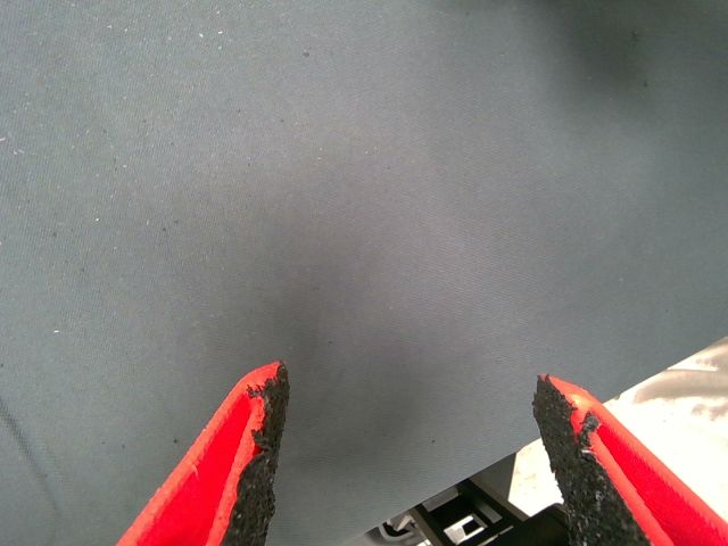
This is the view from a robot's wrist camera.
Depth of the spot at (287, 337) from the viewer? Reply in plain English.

The depth is 0.175 m.

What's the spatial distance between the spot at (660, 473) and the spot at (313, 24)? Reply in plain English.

Approximately 0.169 m.

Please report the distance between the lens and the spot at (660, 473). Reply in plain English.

Roughly 0.068 m from the viewpoint.

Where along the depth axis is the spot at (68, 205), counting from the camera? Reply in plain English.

It's roughly 0.147 m from the lens.

